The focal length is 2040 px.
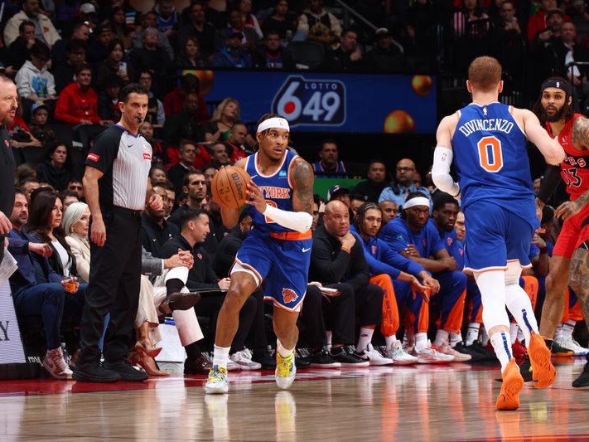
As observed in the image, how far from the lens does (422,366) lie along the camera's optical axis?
21.6 meters

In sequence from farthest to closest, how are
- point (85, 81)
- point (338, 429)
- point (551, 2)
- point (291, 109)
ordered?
point (551, 2), point (291, 109), point (85, 81), point (338, 429)

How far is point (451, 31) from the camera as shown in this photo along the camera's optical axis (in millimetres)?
35919

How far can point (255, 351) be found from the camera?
815 inches

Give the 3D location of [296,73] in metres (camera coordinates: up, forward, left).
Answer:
(2.38, 32.84, -0.03)

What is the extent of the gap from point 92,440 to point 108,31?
21069mm

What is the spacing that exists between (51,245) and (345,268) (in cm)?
396

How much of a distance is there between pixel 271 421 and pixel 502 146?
3.11 metres

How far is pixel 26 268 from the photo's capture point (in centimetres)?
1841

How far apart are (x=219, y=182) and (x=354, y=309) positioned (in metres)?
7.85

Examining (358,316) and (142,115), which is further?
(358,316)

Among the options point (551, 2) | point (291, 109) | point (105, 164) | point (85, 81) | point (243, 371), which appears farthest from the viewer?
point (551, 2)

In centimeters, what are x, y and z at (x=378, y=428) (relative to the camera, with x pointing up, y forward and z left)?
(-110, 1083, -44)

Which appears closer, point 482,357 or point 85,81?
point 482,357

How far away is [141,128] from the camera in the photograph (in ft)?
88.2

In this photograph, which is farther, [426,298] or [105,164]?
[426,298]

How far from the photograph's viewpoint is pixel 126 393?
15111mm

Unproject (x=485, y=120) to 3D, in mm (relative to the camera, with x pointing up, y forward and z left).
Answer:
(676, 13741, -1286)

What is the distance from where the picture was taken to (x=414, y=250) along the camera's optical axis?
934 inches

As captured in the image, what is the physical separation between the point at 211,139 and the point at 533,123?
15.9 metres

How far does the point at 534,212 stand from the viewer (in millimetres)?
13832

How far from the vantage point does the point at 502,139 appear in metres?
13.7

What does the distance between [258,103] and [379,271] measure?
395 inches
